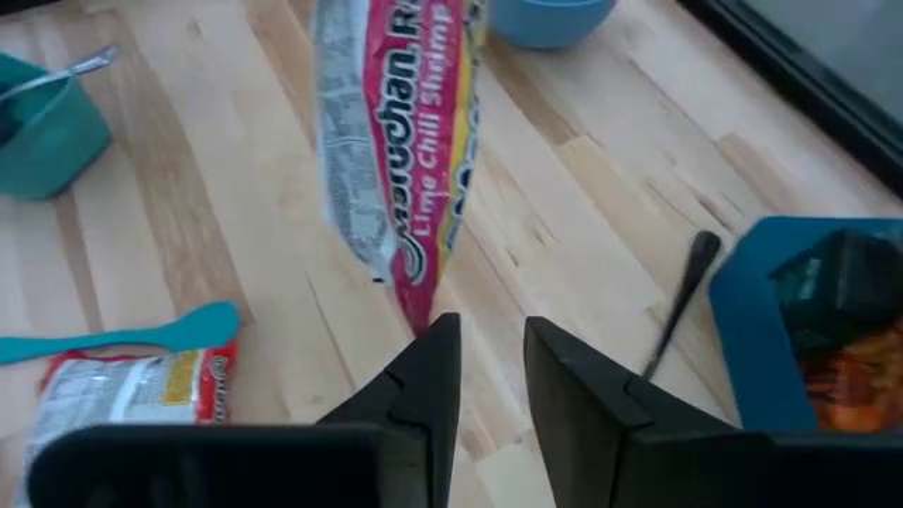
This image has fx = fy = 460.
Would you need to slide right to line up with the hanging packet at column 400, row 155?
no
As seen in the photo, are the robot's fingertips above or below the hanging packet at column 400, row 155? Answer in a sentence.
The robot's fingertips appear below the hanging packet at column 400, row 155 in the photo.
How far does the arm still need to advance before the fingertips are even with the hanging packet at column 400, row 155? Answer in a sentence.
Looking down the gripper's axis, the fingertips are behind the hanging packet at column 400, row 155 by 0.037 metres.
